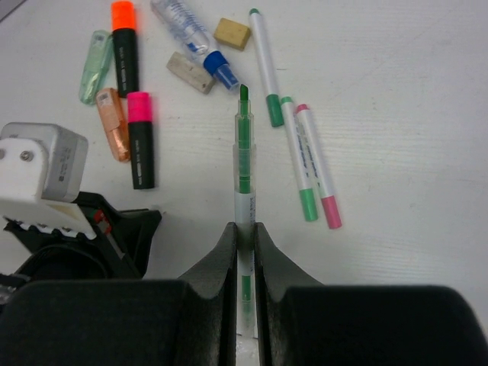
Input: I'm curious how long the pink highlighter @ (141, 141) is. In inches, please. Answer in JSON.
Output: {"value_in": 4.1}
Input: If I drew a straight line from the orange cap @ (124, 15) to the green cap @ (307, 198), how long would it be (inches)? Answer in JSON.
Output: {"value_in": 11.1}
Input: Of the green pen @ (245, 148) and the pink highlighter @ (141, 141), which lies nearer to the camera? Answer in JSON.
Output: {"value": "green pen"}
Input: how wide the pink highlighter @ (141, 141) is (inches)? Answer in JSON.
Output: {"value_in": 1.0}
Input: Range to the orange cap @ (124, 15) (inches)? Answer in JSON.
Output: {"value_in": 12.9}
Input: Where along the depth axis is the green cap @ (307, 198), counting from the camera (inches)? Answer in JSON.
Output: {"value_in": 11.1}
